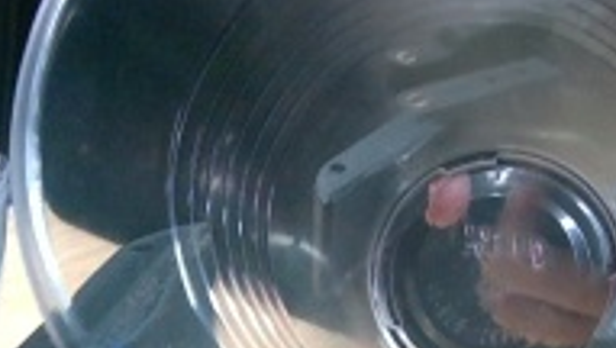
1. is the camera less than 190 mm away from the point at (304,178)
yes
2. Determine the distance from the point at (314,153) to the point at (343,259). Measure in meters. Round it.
0.02 m
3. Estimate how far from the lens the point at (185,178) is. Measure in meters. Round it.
0.10 m
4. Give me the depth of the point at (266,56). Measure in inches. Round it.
4 in
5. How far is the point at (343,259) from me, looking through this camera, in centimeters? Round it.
12 cm
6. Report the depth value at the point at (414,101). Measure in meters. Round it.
0.12 m
